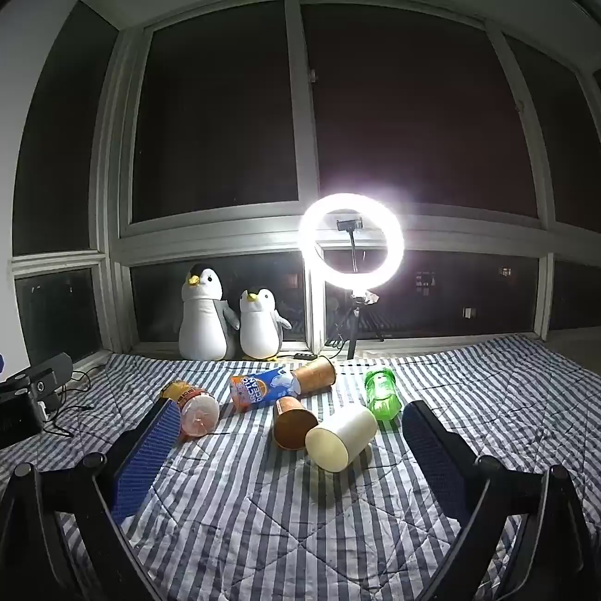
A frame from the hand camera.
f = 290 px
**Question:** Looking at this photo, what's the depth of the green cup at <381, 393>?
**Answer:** 48.6 centimetres

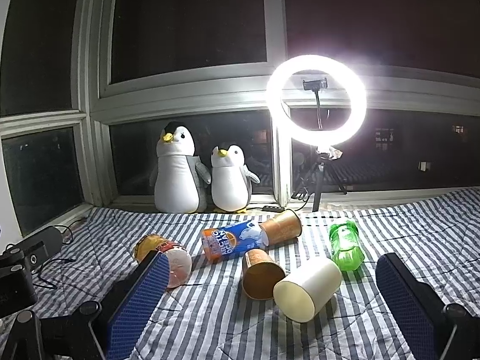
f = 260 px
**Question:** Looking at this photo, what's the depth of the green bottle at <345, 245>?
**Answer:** 47.7 centimetres

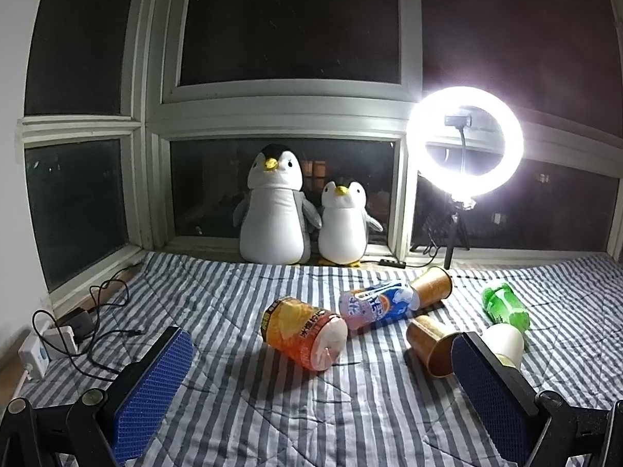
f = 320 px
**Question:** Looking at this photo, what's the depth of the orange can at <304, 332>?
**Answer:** 39.4 centimetres

